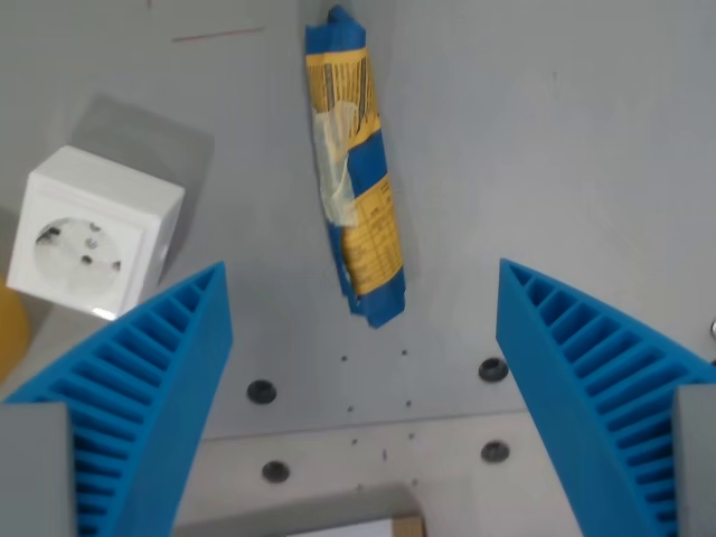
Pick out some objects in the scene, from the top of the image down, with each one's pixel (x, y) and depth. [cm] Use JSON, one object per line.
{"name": "blue and yellow wrapper", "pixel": [357, 198], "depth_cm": 32.9}
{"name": "white power socket", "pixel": [94, 234], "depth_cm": 33.3}
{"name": "yellow object", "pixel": [371, 252], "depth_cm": 34.1}
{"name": "yellow object", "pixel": [15, 328], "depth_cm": 37.8}

